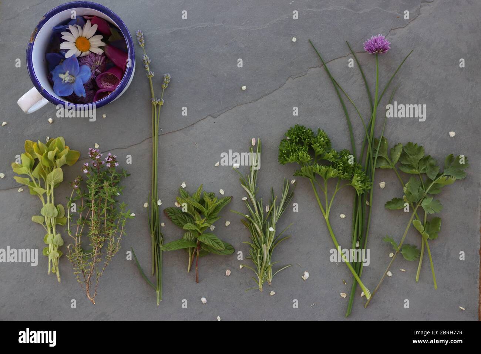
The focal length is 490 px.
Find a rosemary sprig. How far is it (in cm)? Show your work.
Position in the image: (262, 223)
Edge pixels: (259, 139), (261, 290)
Size in pixels = √((261 − 259)² + (290 − 139)²) = 151 px
Physical size ≈ 13.2 cm
Depth = focal length × physical size ÷ size in pixels = 490 × 13.2 ÷ 151 = 42.8 cm
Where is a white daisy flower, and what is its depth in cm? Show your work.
Position in the image: (81, 40)
Edge pixels: (60, 44), (103, 37)
Size in pixels = √((103 − 60)² + (44 − 37)²) = 44 px
Physical size ≈ 3.6 cm
Depth = focal length × physical size ÷ size in pixels = 490 × 3.6 ÷ 44 = 40.1 cm
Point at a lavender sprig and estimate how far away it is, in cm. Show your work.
Position in the image: (153, 190)
Edge pixels: (142, 32), (157, 303)
Size in pixels = √((157 − 142)² + (303 − 32)²) = 271 px
Physical size ≈ 23.9 cm
Depth = focal length × physical size ÷ size in pixels = 490 × 23.9 ÷ 271 = 43.2 cm
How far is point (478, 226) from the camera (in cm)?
44.2
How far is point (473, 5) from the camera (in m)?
0.440
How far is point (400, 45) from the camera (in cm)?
44.0
